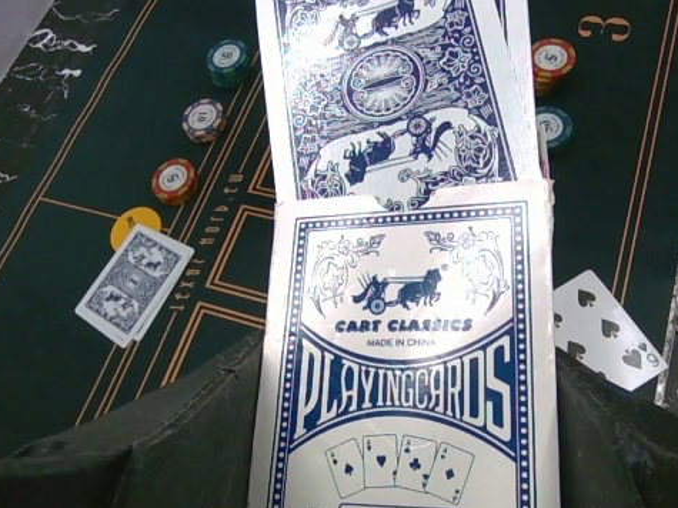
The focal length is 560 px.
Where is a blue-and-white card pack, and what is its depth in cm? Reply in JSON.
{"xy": [404, 473], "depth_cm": 11.0}
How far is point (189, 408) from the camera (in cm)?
8.5
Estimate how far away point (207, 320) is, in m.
0.452
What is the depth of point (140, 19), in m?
0.596
